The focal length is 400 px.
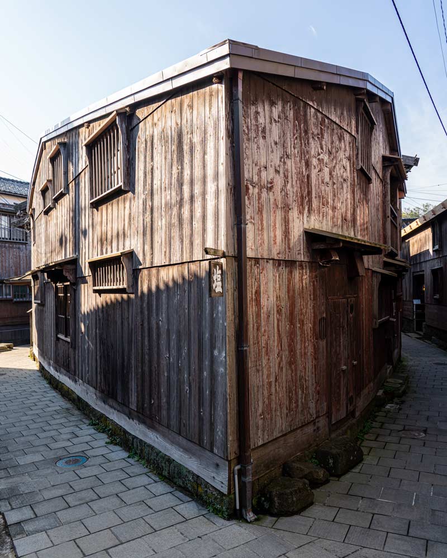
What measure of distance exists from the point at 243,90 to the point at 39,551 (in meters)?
5.68

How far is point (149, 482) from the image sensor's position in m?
5.73

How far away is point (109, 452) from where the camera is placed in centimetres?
693

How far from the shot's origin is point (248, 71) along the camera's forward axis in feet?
16.5

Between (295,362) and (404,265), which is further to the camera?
(404,265)

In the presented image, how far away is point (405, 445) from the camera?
7.04 metres

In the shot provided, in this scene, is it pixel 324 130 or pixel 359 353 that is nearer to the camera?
pixel 324 130

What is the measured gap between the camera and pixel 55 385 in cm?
1169

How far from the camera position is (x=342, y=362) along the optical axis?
23.0 ft

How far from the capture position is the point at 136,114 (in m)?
6.65

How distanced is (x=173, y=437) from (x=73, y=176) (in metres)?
6.83

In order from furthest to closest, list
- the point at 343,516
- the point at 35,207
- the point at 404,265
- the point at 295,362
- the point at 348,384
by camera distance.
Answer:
the point at 35,207 > the point at 404,265 > the point at 348,384 > the point at 295,362 > the point at 343,516

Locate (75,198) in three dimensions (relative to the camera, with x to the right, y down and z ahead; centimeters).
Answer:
(-351, -191, 954)

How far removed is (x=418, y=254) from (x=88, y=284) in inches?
671

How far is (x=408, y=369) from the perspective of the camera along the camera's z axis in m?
13.6

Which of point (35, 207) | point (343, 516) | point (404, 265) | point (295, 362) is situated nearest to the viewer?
point (343, 516)

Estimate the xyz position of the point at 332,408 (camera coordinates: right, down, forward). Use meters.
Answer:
(1.78, 2.13, 6.57)

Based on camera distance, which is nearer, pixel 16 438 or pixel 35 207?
pixel 16 438

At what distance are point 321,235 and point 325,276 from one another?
881mm

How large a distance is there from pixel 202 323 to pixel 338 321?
2918mm

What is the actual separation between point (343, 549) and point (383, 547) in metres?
0.41

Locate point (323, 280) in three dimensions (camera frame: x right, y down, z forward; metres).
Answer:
(1.61, 0.02, 6.46)

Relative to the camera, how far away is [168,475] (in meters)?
5.78
